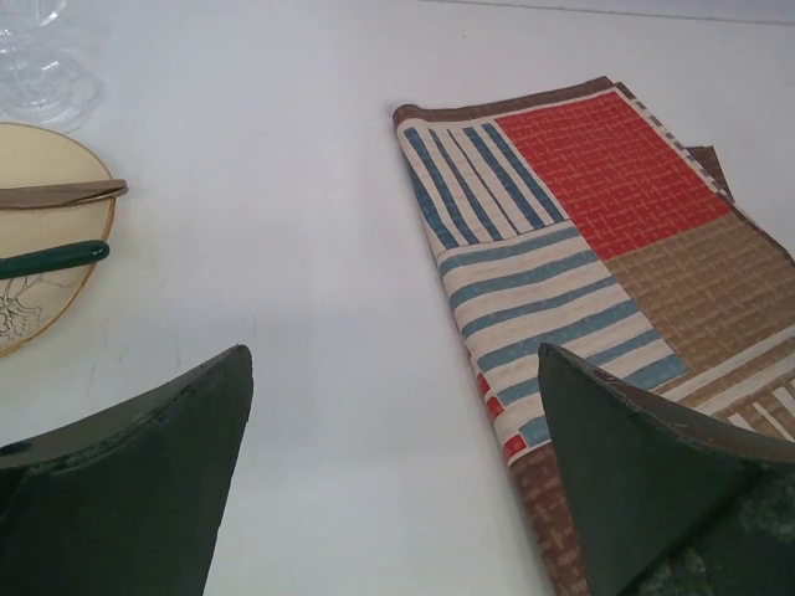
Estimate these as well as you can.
Does the striped patchwork placemat @ 586,235 appear somewhere other than left of the photo's centre?
Yes
If the knife @ 81,253 were removed, would the number of items to the right of the gripper, from the camera's view, go down?
No
